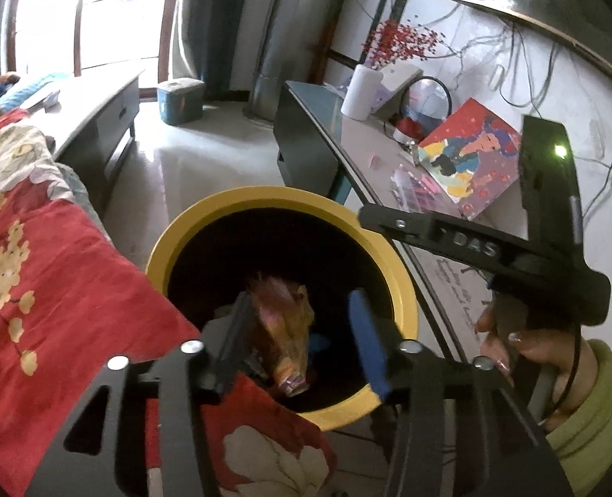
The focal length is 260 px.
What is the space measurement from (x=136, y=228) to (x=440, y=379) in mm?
1007

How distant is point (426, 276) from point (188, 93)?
153.6cm

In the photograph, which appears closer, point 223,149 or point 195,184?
point 195,184

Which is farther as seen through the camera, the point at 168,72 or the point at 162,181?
the point at 168,72

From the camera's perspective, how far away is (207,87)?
1.44m

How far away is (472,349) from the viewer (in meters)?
0.33

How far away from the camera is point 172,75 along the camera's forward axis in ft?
4.30

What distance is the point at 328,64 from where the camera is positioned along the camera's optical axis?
1350mm

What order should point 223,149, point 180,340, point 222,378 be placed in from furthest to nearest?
point 223,149, point 180,340, point 222,378

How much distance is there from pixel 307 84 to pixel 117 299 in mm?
1162

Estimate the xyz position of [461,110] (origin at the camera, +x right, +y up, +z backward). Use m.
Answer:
(0.483, 0.415, -0.598)

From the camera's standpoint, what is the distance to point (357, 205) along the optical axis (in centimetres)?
59.5

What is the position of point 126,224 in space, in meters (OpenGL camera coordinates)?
(-0.678, 0.082, -0.799)

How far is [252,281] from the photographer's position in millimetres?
373

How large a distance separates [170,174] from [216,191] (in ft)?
0.84

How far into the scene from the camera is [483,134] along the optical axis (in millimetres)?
545

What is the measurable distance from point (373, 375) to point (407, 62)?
111.8 centimetres

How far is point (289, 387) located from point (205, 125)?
154.3cm

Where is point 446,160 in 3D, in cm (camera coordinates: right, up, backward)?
(40.5, 24.8, -62.7)

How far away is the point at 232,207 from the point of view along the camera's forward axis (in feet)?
0.93

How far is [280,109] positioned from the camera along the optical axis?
3.408ft

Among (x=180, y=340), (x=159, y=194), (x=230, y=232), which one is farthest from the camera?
(x=159, y=194)

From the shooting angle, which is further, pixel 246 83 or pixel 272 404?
pixel 246 83
